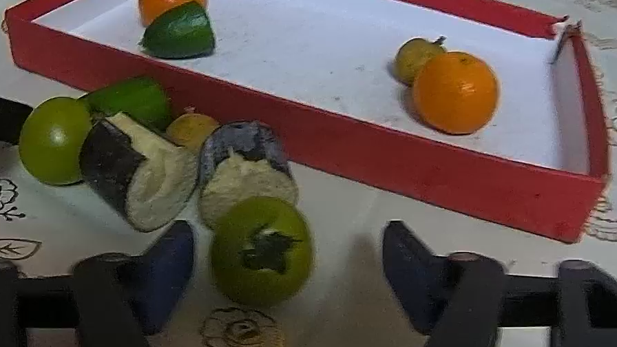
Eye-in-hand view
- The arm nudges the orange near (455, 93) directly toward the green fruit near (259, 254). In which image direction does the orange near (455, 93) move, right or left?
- Left
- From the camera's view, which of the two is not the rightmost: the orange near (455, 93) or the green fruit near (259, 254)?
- The green fruit
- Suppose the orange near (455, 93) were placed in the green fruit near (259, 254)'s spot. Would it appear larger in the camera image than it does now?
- Yes
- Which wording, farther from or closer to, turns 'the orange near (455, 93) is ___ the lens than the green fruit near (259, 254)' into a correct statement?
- Farther from
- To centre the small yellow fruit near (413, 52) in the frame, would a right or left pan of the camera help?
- Right
